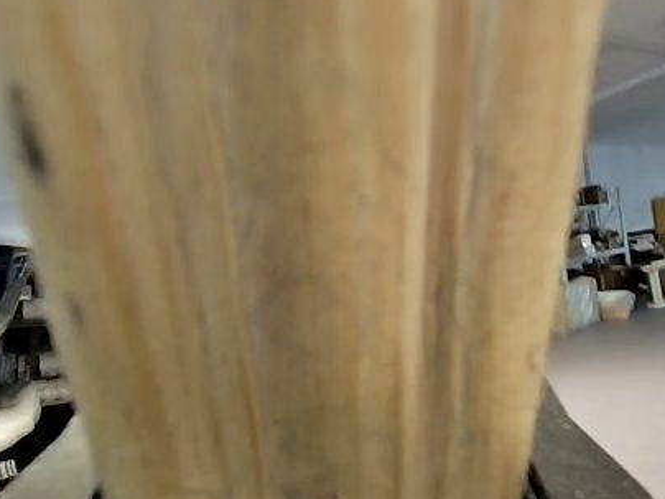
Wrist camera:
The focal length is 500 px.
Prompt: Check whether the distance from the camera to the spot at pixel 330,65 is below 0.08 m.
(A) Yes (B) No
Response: A

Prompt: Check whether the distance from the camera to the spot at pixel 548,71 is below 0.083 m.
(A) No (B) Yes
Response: B

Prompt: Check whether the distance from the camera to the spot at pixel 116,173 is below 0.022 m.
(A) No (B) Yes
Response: A

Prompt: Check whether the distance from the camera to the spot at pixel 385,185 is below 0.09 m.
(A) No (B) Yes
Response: B

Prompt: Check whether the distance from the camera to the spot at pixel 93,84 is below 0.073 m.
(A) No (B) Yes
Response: B

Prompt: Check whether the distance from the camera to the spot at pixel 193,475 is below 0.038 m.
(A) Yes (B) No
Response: B

